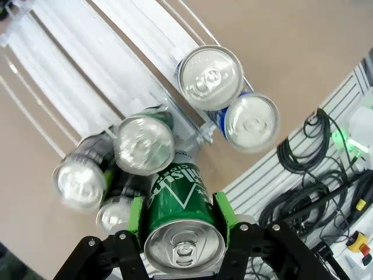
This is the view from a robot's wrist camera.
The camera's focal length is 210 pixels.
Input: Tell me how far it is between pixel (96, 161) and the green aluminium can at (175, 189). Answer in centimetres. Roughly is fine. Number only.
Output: 8
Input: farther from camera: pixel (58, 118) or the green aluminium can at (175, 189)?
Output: pixel (58, 118)
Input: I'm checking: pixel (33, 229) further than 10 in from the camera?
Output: Yes.
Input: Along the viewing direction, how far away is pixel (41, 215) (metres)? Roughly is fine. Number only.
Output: 0.35
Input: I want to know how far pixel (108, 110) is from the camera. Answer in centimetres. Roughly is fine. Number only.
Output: 29
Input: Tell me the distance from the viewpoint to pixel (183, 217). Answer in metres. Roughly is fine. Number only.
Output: 0.12
